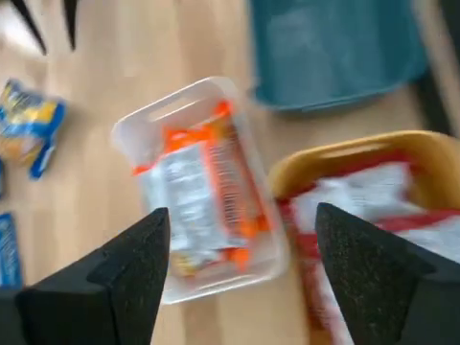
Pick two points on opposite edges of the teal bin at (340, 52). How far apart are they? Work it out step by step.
Real size ~ 16.0 cm
Edges: (255, 55), (425, 55)
Size in the image = 425 - 255 = 170 px
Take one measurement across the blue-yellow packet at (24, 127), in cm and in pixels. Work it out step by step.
Real size ~ 11.3 cm
Edges: (10, 161), (39, 94)
Size in the image = sqrt((39 - 10)**2 + (161 - 94)**2) = 73 px
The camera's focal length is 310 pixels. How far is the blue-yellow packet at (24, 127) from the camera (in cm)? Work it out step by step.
Distance from the camera = focal length * real size / size in the image = 310 * 11.3 / 73 = 48.0 cm
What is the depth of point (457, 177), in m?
0.239
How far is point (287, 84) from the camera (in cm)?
37.5
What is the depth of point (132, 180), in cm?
43.1
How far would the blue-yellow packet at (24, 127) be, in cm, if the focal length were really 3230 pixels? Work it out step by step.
Distance from the camera = focal length * real size / size in the image = 3230 * 11.3 / 73 = 500.0 cm
